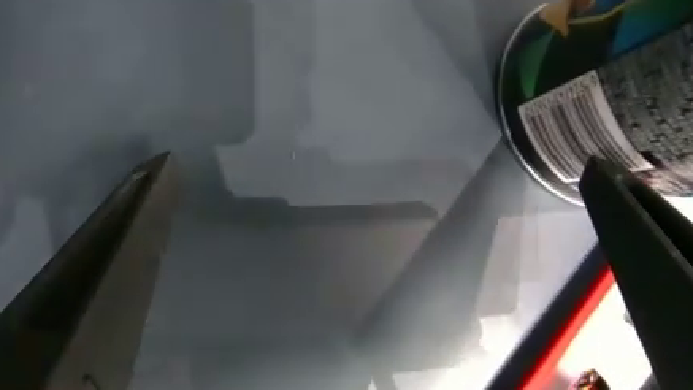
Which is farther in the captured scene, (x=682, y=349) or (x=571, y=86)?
(x=571, y=86)

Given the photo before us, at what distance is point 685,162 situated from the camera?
0.112 metres

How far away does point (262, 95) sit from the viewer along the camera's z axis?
14.9 cm

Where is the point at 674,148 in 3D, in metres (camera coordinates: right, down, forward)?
(0.070, -0.010, 0.111)

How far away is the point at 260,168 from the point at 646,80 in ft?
0.316

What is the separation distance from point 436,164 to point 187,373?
0.297 feet

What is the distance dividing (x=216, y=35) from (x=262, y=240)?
0.197 ft

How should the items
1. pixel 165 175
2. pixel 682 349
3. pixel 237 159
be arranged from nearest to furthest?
1. pixel 682 349
2. pixel 165 175
3. pixel 237 159

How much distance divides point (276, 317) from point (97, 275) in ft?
0.200

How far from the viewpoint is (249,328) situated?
0.141 metres

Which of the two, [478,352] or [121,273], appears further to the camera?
[478,352]

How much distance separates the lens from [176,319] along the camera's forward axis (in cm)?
13.9

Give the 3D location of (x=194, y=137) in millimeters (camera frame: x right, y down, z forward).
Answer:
(-42, -16, 145)

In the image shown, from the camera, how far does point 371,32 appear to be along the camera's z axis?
0.513ft

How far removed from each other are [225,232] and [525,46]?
0.328ft

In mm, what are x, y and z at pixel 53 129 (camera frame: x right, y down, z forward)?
(-79, -18, 140)

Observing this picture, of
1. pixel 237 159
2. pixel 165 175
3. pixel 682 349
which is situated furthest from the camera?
pixel 237 159

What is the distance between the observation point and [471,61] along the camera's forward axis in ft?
0.525

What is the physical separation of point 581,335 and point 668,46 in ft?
0.302

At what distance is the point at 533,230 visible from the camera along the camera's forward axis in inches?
6.16

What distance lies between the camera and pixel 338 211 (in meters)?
0.149

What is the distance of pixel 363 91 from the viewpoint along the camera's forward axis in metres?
0.154
